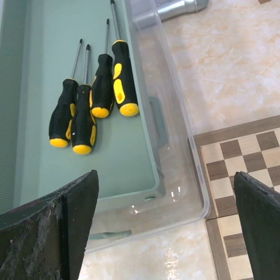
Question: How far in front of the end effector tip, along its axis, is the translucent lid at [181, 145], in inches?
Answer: Roughly 8.5 in ahead of the tips.

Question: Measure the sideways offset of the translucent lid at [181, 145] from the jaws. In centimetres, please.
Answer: 2.2 cm right, more or less.

